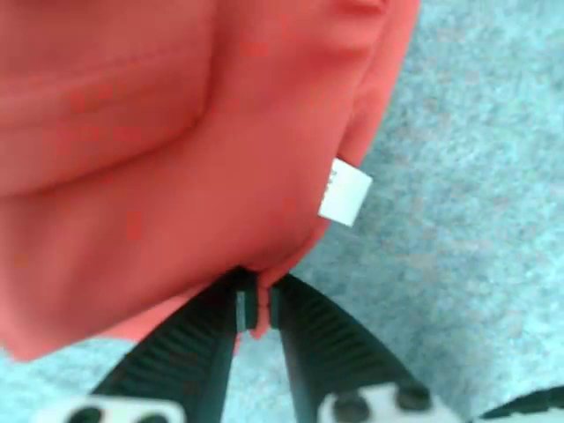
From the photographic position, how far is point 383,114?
0.109 m

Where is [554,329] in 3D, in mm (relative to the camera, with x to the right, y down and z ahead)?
(102, 43, 148)

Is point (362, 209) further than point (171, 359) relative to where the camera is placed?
Yes

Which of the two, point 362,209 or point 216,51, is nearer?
point 216,51

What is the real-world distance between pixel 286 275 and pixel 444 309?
0.060 meters

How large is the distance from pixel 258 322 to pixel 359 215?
0.047 m

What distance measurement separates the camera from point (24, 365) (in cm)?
14.7

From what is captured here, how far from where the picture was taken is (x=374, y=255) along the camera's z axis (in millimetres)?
130

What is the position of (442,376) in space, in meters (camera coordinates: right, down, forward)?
(0.064, 0.064, 0.157)

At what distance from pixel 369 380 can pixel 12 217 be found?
9.5 cm

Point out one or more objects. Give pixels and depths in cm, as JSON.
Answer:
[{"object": "small white label", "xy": [344, 193], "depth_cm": 11.1}]

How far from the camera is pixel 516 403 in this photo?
6.50 inches

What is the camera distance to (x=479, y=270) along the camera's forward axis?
13.5 centimetres

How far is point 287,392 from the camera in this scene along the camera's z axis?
15.8 cm

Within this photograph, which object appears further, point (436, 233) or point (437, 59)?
point (436, 233)

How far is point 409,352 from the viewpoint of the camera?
15.1 cm

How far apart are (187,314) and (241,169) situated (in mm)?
41

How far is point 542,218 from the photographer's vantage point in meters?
0.126
